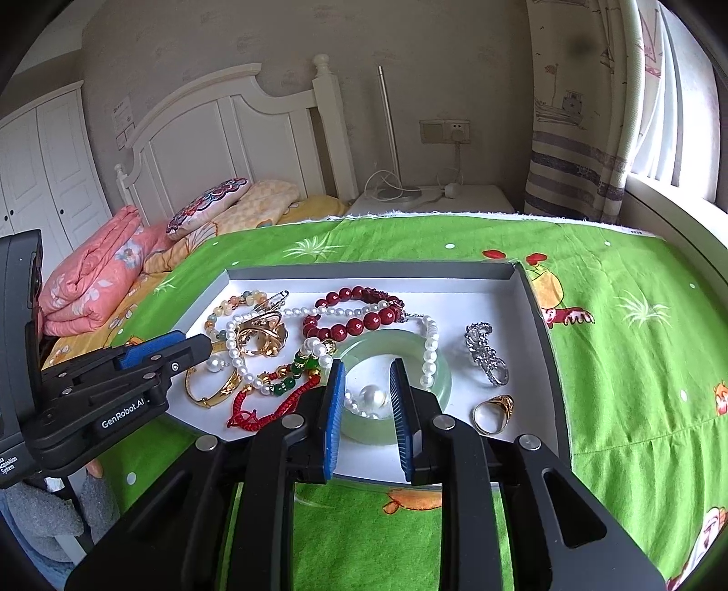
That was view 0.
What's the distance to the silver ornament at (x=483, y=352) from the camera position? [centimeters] 16.1
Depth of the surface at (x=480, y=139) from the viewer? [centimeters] 79.9
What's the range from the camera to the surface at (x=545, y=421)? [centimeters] 11.7
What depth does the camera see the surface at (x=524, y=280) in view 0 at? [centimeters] 18.5
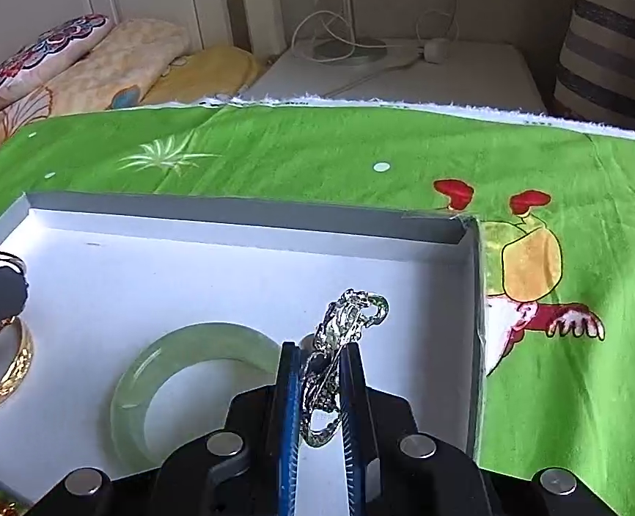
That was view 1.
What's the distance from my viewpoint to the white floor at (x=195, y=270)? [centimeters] 23.4
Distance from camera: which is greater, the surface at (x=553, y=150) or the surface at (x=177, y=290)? surface at (x=553, y=150)
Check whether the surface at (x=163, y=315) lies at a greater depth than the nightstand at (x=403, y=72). nope
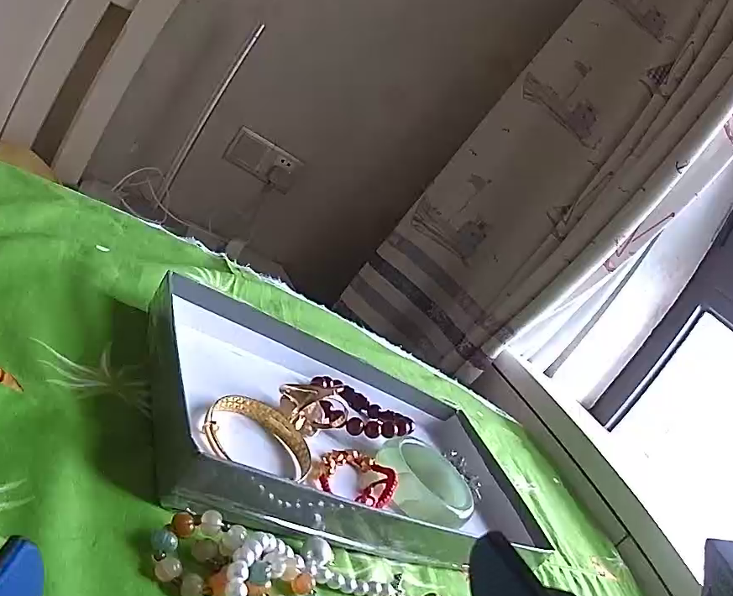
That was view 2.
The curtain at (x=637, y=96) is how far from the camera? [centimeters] 90.6
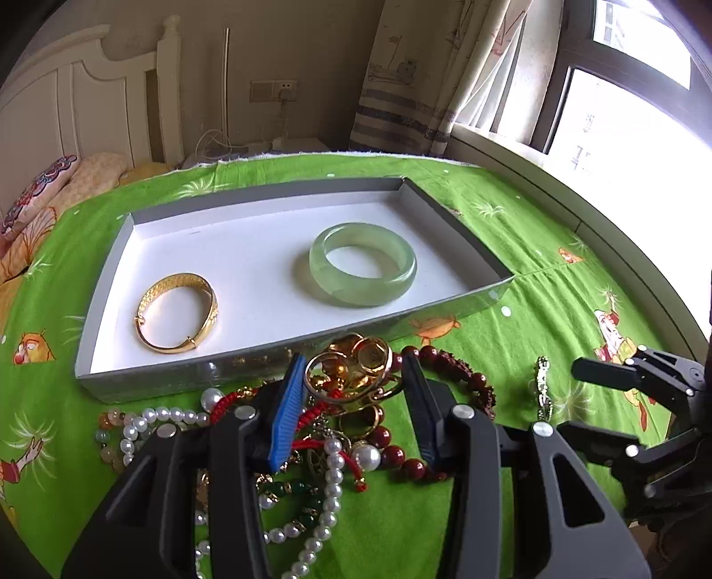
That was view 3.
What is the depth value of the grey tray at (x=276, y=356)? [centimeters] 12.6
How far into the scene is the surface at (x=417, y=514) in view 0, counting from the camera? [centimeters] 10.7
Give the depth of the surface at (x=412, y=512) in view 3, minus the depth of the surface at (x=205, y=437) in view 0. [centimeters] 3.2
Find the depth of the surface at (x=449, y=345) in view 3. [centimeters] 17.1
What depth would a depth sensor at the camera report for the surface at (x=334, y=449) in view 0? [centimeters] 7.5
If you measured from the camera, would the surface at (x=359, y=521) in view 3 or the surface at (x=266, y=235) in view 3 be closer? surface at (x=359, y=521) in view 3
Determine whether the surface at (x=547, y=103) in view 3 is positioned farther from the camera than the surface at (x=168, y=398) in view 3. yep
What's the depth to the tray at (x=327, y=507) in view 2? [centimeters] 20.8
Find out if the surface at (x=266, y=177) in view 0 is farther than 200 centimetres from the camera nope
